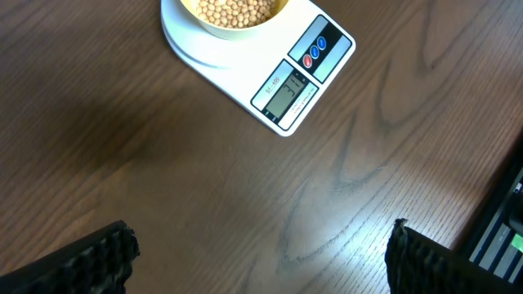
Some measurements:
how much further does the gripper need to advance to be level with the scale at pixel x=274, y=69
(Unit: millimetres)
Approx. 246 mm.
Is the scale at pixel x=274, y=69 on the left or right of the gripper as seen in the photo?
Right.
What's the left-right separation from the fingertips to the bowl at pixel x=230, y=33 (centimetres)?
Left 3.3 cm.
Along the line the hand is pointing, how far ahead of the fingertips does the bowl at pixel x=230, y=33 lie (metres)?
Approx. 0.211 m.
